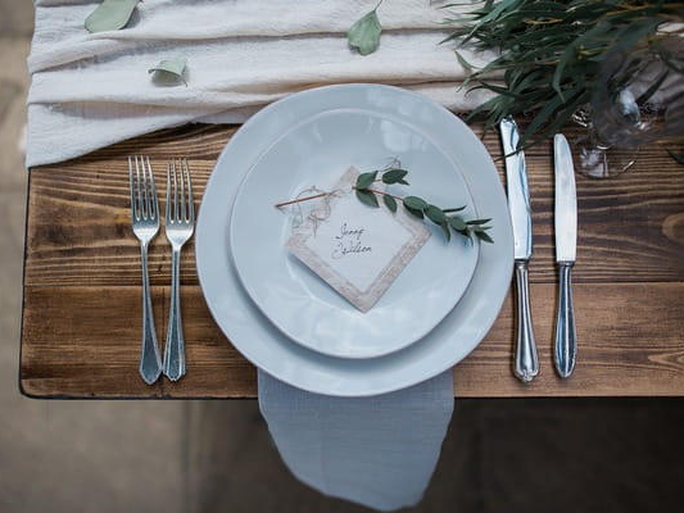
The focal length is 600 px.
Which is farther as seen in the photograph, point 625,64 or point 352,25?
point 352,25

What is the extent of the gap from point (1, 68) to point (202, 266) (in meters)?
1.00

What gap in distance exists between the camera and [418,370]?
57cm

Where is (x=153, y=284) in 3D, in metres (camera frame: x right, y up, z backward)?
(-0.20, -0.03, -0.64)

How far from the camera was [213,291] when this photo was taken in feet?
1.89

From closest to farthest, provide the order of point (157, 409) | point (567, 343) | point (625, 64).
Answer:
point (625, 64), point (567, 343), point (157, 409)

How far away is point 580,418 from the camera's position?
47.2 inches

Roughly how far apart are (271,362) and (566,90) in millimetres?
394

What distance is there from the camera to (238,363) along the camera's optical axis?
0.63 meters

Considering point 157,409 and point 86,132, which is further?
point 157,409

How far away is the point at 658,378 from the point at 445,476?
0.64 metres

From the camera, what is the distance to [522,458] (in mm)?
1197

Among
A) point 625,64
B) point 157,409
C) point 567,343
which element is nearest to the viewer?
point 625,64

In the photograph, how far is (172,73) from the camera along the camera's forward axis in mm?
653

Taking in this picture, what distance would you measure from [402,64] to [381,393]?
1.13 ft

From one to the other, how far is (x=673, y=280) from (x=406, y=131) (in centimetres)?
33

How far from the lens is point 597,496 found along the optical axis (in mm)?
1189

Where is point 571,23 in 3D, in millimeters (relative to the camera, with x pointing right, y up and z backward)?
(230, 233, -603)

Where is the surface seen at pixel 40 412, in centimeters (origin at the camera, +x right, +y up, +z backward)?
(-62, -32, -122)

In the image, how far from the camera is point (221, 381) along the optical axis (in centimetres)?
63

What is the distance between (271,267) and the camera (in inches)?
23.2

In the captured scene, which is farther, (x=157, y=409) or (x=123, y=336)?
(x=157, y=409)

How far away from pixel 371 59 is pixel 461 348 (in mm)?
324
